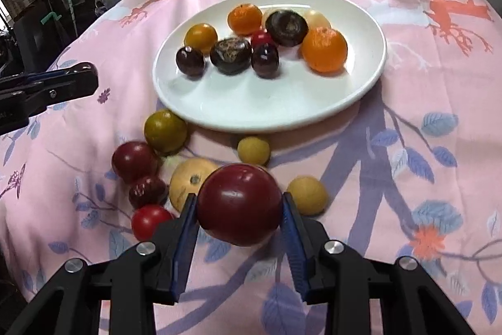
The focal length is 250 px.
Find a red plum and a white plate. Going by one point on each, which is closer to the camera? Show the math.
Red plum: pixel (240, 203), depth ≈ 10.3 cm
White plate: pixel (286, 110), depth ≈ 22.3 cm
Compare the depths: 10.3 < 22.3
Closer: red plum
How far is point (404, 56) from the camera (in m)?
0.235
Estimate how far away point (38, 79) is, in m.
0.129
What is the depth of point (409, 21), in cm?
26.8
